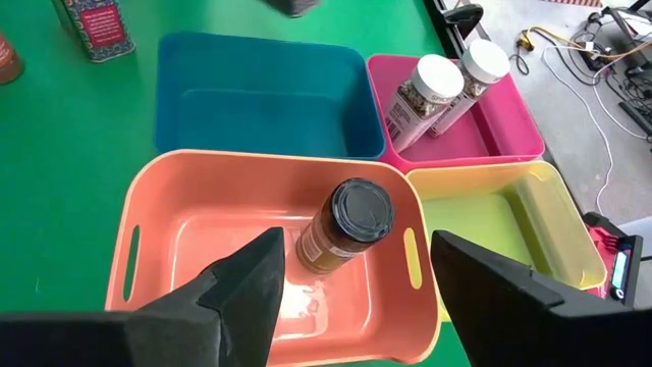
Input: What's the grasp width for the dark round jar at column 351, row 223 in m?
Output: 0.041 m
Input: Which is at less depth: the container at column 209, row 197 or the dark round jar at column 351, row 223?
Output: the dark round jar
